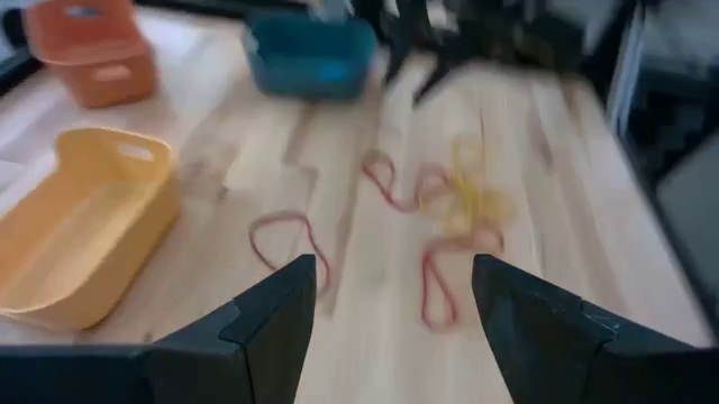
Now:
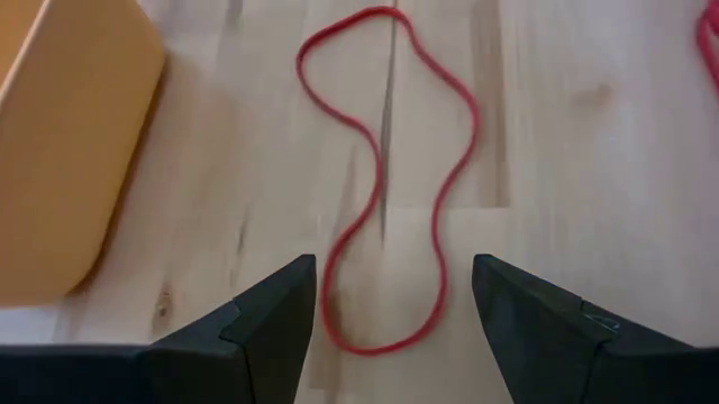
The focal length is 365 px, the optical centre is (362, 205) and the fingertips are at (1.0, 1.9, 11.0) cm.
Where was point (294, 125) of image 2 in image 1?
[242, 263]
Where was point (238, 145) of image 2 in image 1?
[209, 267]
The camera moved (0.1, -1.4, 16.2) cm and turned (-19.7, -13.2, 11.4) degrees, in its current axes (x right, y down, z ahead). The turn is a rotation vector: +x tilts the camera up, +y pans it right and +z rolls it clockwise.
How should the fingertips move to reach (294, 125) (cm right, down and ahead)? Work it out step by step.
Same point in image 1: (242, 263)
Lens distortion: small
Without the rotation = (242, 263) rotated by (19.7, 13.2, -11.4) degrees = (331, 150)
Shift in x = 331 − 294 = 37 px
Pixels from centre = 331 − 362 = -31 px
Depth = (focal length × move right − pixels from centre × move ahead) / shift = (365 × 0.1 − (-31) × 16.2) / 37 = (36.5 − (-502.2)) / 37 = 538.7 / 37 = 14.6 cm
Right of the camera = (x − centre x) × depth / focal length = (294 − 362) × 14.6 / 365 = -2.7 cm
Down from the camera = (y − centre y) × depth / focal length = (125 − 205) × 14.6 / 365 = -3.2 cm
Offset = (right, down, depth) − fingertips = (-2.7, -3.2, 14.6) − (1.0, 1.9, 11.0) = (-3.7, -5.1, 3.6) cm
Between the fingers? no
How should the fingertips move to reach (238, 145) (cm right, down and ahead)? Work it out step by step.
Same point in image 1: (209, 267)
Lens distortion: small
Without the rotation = (209, 267) rotated by (19.7, 13.2, -11.4) degrees = (304, 160)
Shift in x = 304 − 238 = 66 px
Pixels from centre = 304 − 362 = -58 px
Depth = (focal length × move right − pixels from centre × move ahead) / shift = (365 × 0.1 − (-58) × 16.2) / 66 = (36.5 − (-939.6)) / 66 = 976.1 / 66 = 14.8 cm
Right of the camera = (x − centre x) × depth / focal length = (238 − 362) × 14.8 / 365 = -5.0 cm
Down from the camera = (y − centre y) × depth / focal length = (145 − 205) × 14.8 / 365 = -2.4 cm
Offset = (right, down, depth) − fingertips = (-5.0, -2.4, 14.8) − (1.0, 1.9, 11.0) = (-6.0, -4.3, 3.8) cm
Between the fingers? no
